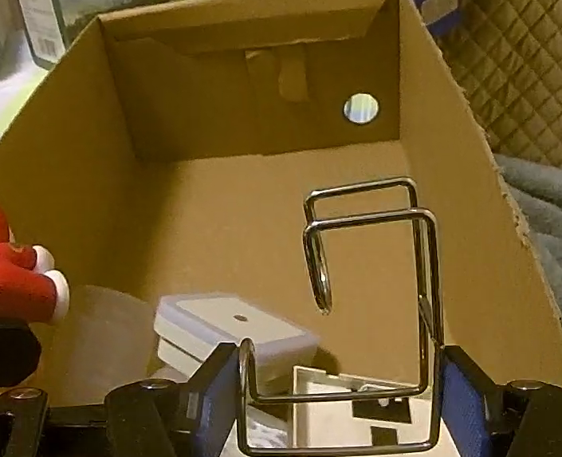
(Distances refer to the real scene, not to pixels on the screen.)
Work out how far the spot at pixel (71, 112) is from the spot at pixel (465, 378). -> Looks like 29.8cm.
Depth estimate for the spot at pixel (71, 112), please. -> Roughly 34.1cm from the viewpoint.
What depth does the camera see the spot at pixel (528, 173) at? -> I'd estimate 70.8cm.
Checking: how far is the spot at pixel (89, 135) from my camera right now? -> Somewhere near 36.9cm.
